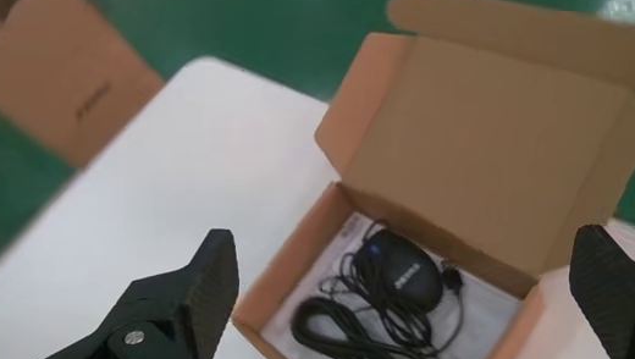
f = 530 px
- Find any box and give the pixel.
= (x=490, y=147)
- Please report the distance between the lens and pixel (x=551, y=226). (Unit: cm)
= 40.0
- Depth reading at pixel (x=616, y=33), in cm?
= 41.3
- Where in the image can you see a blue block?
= Not found
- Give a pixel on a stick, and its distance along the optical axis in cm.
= Not visible
